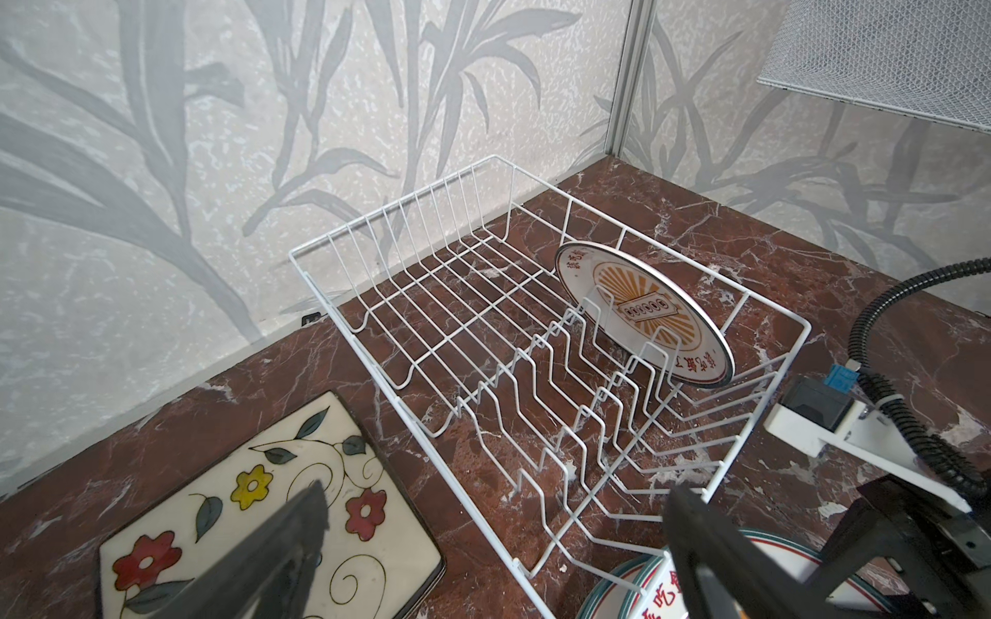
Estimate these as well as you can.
Looking down the gripper's axis, the fingertips are behind the round white plate at x=607, y=280 by 24.9 centimeters.
To be in line with the dish rack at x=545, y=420, the fingertips should slide 6.1 centimeters right.
For alignment with the round white plate at x=607, y=280, the direction of travel is right.
Pointing the fingers straight at the square flowered plate at x=380, y=568 calls for a shift of 8.9 centimeters left and 21.1 centimeters down.
